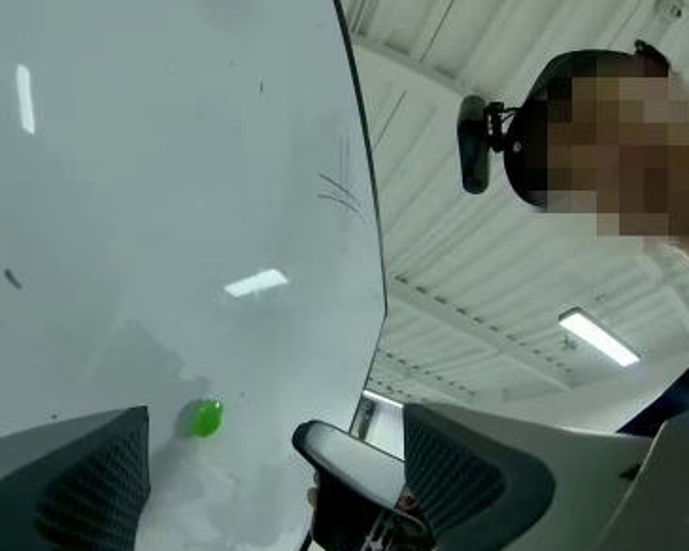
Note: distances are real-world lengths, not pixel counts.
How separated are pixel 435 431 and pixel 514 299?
2869 mm

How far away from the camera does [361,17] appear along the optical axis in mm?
1189

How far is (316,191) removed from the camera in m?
0.315

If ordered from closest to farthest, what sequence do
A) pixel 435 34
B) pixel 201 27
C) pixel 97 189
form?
pixel 97 189 < pixel 201 27 < pixel 435 34

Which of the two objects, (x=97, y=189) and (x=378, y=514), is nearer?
(x=97, y=189)

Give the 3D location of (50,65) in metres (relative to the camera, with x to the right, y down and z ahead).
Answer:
(-0.110, -0.085, 0.058)

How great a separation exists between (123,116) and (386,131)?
1.802 metres

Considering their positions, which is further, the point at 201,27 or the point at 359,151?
the point at 359,151

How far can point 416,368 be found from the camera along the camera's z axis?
3.833 metres

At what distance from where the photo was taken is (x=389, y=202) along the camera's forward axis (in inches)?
81.79

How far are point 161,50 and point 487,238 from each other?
2.320 m

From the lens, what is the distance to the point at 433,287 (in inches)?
105.51

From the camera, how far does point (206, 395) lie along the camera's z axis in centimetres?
18.1

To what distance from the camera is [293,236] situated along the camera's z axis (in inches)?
10.95

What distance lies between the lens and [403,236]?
2299 millimetres

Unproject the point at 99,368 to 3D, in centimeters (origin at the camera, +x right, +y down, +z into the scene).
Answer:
(-11.5, 4.7, 10.2)

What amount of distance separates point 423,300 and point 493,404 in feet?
7.170

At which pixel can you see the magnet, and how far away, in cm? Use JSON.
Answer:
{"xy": [204, 417], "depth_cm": 16.9}
